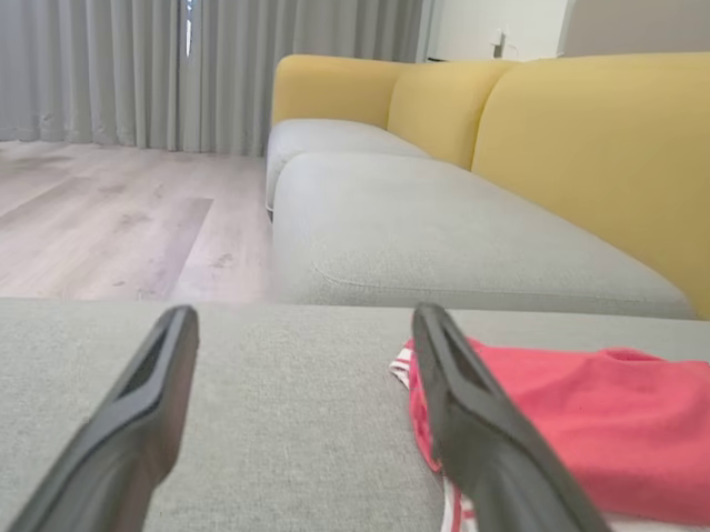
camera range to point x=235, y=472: 0.27 m
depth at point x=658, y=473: 0.25 m
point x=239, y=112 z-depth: 3.62 m
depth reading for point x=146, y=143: 3.58 m
